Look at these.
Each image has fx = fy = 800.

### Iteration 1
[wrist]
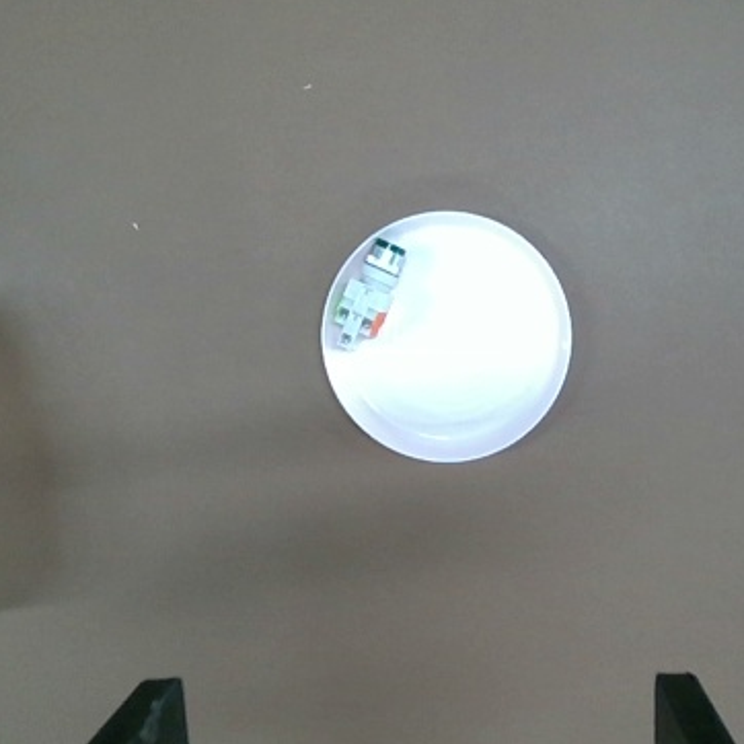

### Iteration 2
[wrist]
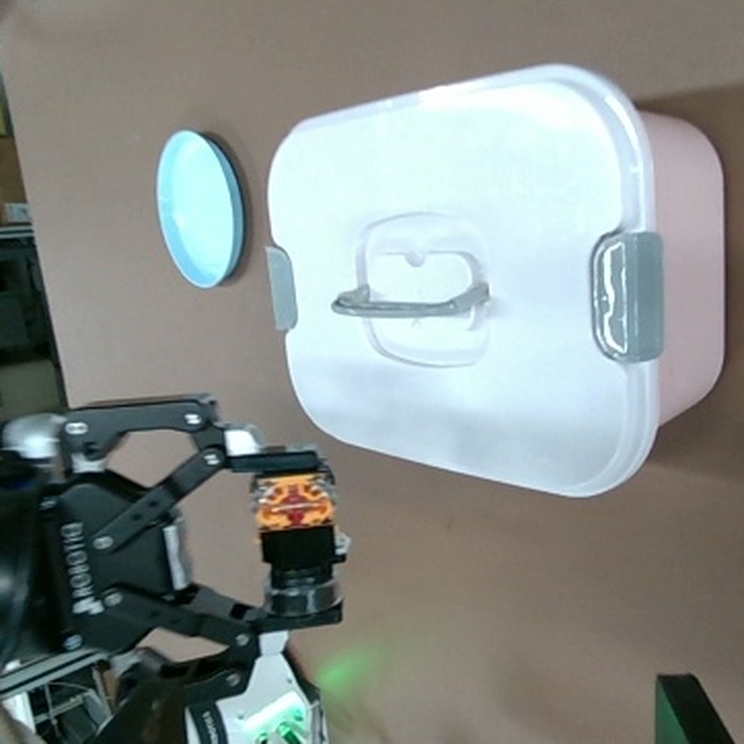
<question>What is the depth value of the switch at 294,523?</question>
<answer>Around 0.372 m</answer>
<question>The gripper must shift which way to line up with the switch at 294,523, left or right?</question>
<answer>Left</answer>
